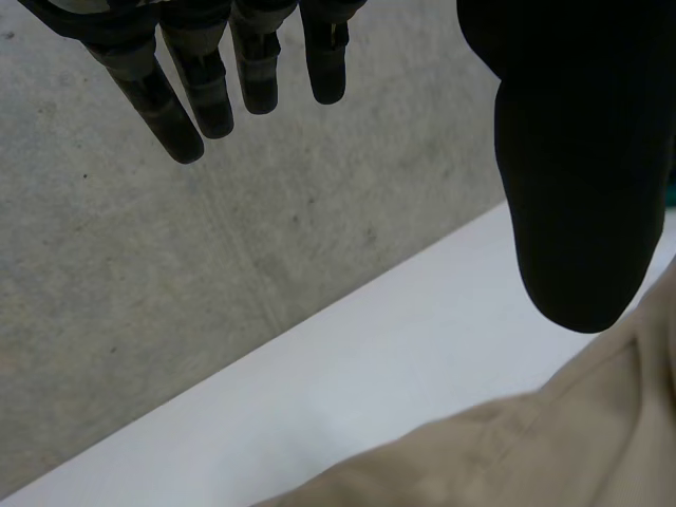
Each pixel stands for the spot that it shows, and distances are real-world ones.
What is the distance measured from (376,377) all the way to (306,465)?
0.117 m

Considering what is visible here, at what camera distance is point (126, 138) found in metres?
0.536

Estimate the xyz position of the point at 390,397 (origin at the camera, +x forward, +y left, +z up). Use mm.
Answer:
(389, -48, -132)

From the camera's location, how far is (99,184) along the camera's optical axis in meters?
0.527

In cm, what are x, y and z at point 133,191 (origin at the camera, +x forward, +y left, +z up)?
(54.5, 27.1, 8.6)

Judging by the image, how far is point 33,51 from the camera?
484 mm

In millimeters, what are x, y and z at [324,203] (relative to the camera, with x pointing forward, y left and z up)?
(673, 23, 87)

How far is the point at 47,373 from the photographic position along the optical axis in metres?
0.517

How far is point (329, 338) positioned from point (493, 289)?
221 millimetres

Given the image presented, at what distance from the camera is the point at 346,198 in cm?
69.0

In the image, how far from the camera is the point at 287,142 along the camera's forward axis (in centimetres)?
63.6

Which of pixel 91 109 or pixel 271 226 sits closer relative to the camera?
pixel 91 109

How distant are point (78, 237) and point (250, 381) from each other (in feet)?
0.937

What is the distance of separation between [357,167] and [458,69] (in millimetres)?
295

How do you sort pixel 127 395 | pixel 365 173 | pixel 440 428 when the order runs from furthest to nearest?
pixel 365 173 → pixel 127 395 → pixel 440 428

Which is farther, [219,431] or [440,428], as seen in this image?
[219,431]

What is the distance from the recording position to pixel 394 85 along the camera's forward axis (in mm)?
716

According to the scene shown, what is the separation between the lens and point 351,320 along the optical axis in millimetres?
584

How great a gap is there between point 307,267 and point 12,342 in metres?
0.395

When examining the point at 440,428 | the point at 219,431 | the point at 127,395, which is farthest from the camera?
the point at 127,395

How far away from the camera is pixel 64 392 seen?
52.7 cm

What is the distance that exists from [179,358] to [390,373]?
1.065 ft

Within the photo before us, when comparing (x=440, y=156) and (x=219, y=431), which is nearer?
(x=219, y=431)
